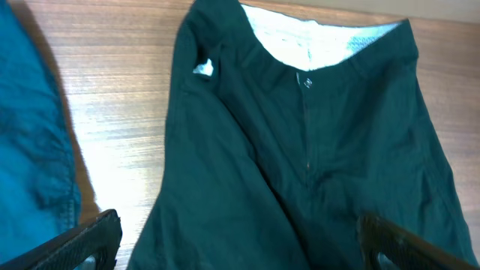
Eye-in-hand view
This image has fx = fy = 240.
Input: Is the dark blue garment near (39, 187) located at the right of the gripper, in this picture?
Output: nope
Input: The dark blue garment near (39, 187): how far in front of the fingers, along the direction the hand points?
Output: 5.2 in
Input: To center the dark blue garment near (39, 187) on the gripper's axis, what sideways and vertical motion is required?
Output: left: 8.4 in and down: 3.5 in
